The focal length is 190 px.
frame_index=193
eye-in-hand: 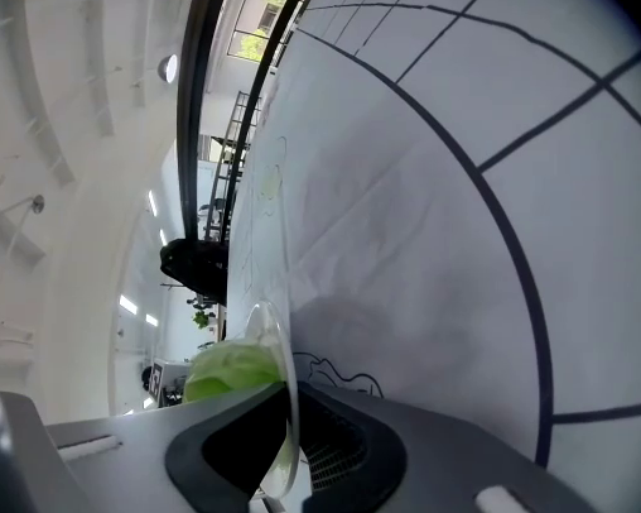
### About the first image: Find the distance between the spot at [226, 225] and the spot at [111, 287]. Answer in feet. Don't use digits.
Eight feet

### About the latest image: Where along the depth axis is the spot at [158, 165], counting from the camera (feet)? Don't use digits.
Ten feet

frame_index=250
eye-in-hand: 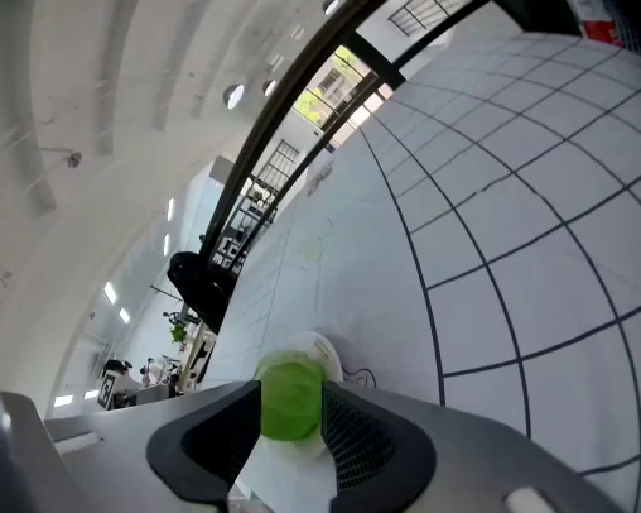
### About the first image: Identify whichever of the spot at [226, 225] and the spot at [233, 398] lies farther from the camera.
The spot at [226, 225]

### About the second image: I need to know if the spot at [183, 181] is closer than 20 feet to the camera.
Yes

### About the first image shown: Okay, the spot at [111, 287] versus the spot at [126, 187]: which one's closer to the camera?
The spot at [111, 287]

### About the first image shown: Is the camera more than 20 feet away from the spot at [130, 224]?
No

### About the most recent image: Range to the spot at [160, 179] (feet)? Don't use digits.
Nine feet

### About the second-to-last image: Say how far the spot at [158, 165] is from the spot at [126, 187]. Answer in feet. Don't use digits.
Three feet

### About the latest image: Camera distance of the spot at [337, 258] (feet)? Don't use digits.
One foot

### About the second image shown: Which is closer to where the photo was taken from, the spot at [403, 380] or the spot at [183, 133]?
The spot at [403, 380]

